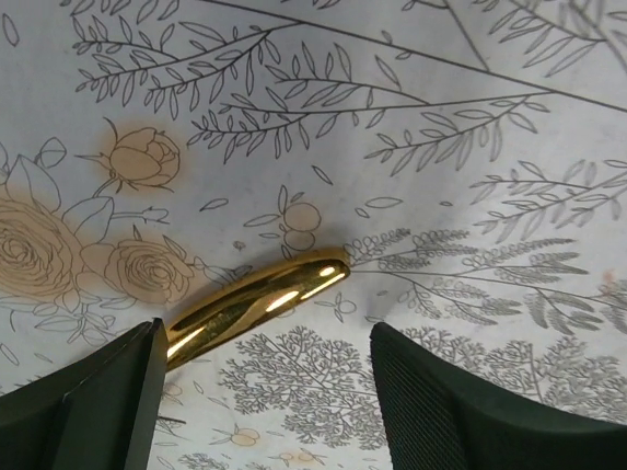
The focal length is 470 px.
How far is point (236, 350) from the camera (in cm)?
16.8
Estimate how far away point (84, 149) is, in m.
0.121
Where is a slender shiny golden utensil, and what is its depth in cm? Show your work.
Pixel: (281, 285)
Opposite edges: (241, 280), (262, 322)
Apparent span = sqrt((262 - 241)**2 + (322 - 280)**2) = 47 px
Actual span ~ 1.5 cm
Distance from the camera = focal length * actual span / apparent span = 470 * 1.5 / 47 = 15.0 cm
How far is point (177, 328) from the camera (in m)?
0.156
